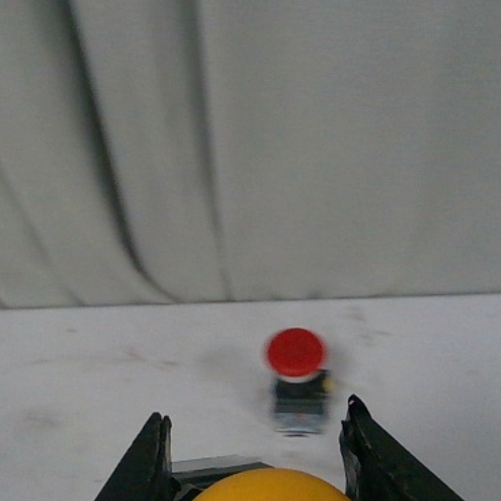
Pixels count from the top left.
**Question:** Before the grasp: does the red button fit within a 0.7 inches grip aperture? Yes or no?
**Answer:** no

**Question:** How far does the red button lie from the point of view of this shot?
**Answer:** 13.3 inches

